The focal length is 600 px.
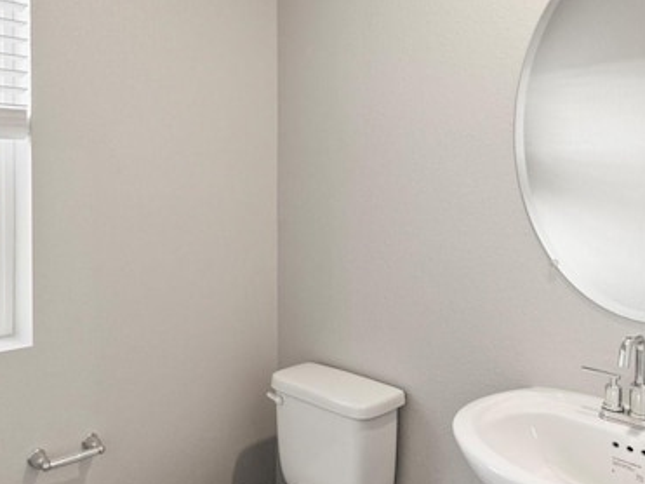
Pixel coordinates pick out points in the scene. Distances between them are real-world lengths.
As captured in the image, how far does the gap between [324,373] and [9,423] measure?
38.1 inches

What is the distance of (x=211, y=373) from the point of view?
2123 millimetres

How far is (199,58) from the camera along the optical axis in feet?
6.49

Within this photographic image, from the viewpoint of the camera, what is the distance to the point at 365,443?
1.84 m

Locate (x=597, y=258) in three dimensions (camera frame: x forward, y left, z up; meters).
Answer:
(1.54, -0.66, -0.03)

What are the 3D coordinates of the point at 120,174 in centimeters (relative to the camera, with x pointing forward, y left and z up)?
(180, 63, 21)

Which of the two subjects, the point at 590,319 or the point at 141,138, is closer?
the point at 590,319

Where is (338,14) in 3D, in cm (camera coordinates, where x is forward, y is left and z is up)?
(200, -5, 77)

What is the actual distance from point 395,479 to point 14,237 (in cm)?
138

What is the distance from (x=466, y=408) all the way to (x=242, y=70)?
4.40ft

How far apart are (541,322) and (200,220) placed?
1092 millimetres

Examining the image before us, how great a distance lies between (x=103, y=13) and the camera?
171 cm

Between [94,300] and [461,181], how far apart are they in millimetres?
1135

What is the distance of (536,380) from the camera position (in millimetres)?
1649

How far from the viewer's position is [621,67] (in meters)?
1.48

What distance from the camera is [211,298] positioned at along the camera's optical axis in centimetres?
210

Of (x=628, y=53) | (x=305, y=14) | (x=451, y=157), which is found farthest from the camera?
(x=305, y=14)

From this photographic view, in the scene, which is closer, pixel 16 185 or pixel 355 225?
pixel 16 185

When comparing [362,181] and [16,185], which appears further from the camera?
[362,181]

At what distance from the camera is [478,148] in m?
1.71

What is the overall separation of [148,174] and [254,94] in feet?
1.77

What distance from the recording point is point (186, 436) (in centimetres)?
207

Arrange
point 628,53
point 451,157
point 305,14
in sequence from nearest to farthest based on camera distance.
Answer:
point 628,53 → point 451,157 → point 305,14
